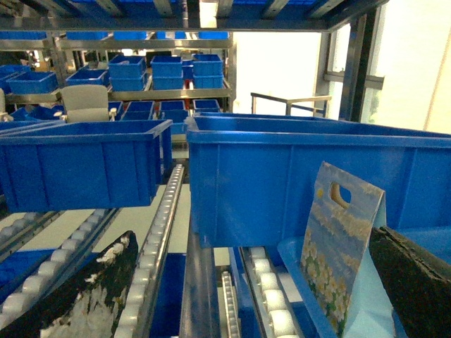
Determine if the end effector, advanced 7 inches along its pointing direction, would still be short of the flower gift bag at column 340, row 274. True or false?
False

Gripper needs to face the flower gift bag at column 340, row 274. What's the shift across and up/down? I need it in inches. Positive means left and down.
(-3.8, +6.1)

